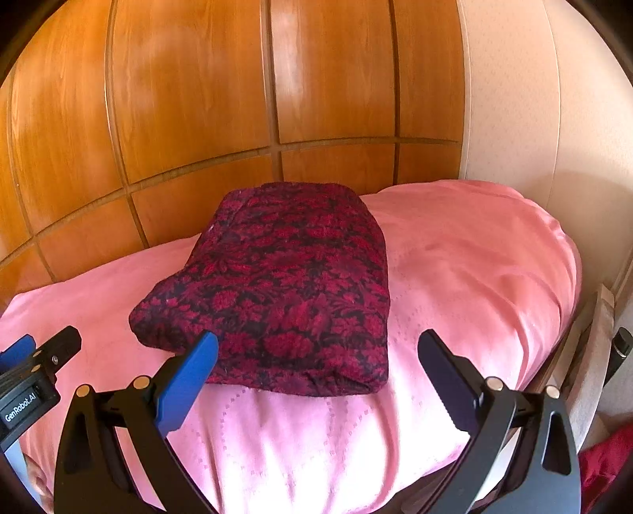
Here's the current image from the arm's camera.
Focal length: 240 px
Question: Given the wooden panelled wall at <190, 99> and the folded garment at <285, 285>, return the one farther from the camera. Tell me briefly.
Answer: The wooden panelled wall is the more distant one.

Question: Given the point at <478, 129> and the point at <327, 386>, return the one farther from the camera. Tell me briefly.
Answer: The point at <478, 129> is the more distant one.

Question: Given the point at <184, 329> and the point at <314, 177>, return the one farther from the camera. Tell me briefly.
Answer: The point at <314, 177> is the more distant one.

